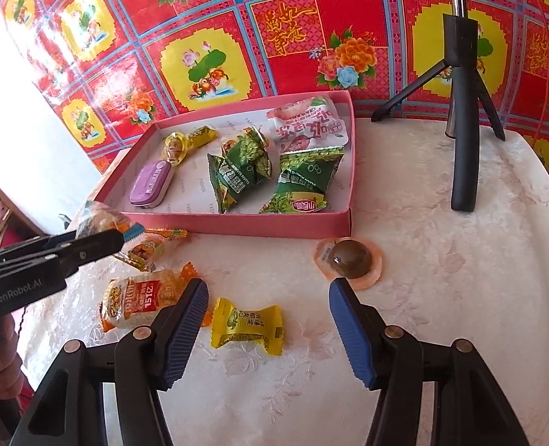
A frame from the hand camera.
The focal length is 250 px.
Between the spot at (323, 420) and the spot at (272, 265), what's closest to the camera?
the spot at (323, 420)
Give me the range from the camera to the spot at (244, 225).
7.1 inches
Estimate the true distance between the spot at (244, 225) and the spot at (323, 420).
5.5 inches
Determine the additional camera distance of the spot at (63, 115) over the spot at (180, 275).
6.2 inches
